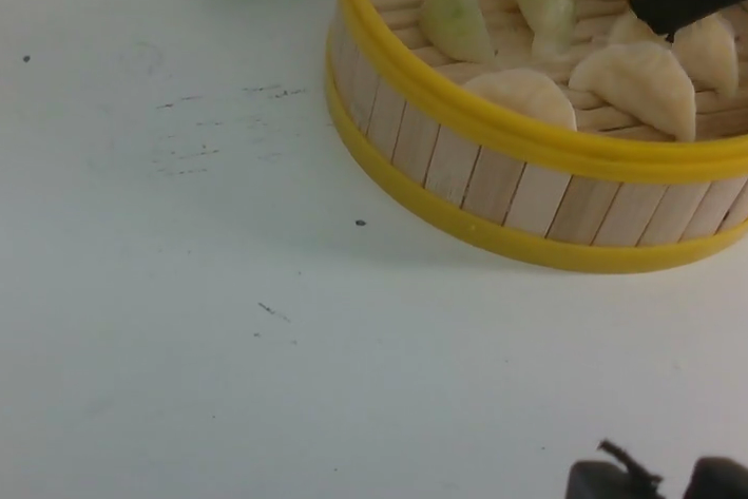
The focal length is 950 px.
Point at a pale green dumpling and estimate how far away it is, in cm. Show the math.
Pixel: (454, 27)
Opposite edges: (421, 29), (481, 12)
Apparent span = sqrt((481 - 421)^2 + (29 - 12)^2) = 62 px
Physical span: about 2.8 cm
Depth = focal length * physical span / apparent span = 950 * 2.8 / 62 = 42.9 cm
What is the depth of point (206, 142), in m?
0.441
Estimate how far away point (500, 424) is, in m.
0.354
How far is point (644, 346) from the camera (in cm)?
38.4
